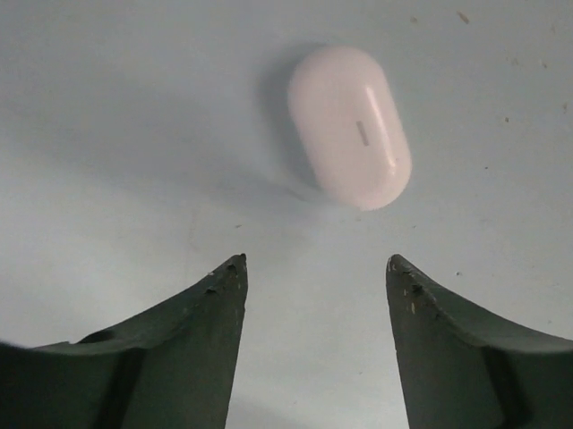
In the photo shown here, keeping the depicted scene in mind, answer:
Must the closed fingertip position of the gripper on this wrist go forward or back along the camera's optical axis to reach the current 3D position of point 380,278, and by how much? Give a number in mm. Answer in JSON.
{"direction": "forward", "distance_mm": 46}

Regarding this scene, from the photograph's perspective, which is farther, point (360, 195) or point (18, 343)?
point (18, 343)

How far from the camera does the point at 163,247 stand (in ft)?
0.79

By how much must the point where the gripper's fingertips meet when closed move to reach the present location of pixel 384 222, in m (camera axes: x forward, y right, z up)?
(0.032, 0.036, 0.015)

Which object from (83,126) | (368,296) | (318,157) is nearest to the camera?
(318,157)

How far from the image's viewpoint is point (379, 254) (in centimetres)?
18.9

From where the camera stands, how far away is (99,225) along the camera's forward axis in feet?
0.82

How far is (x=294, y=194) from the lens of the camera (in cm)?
19.2

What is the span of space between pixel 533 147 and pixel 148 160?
187 mm

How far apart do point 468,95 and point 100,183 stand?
20.4 cm

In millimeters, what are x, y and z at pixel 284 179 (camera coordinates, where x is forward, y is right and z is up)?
(190, -1, 17)

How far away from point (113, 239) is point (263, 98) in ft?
0.46

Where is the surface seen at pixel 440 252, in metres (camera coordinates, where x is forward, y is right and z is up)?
(0.177, 0.073, -0.018)

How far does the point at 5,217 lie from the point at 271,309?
0.654ft

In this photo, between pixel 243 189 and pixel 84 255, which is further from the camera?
pixel 84 255

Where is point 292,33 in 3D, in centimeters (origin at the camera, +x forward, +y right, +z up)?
(16.1, 0.3, 7.6)

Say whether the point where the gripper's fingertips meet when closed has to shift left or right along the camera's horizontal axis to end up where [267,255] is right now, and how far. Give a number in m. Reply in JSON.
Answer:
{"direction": "left", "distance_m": 0.022}

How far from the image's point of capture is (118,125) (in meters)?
0.21

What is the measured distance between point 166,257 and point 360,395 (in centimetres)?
14.6

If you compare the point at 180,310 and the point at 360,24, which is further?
the point at 360,24

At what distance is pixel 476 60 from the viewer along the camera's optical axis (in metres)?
0.14

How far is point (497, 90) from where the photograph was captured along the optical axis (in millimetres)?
141

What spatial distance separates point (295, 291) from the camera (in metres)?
0.22

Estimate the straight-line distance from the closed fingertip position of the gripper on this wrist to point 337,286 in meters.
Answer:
0.06

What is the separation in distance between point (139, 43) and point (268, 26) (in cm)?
6.7

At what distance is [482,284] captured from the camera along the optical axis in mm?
176

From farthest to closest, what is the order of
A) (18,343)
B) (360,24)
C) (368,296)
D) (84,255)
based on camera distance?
(18,343) > (84,255) > (368,296) > (360,24)
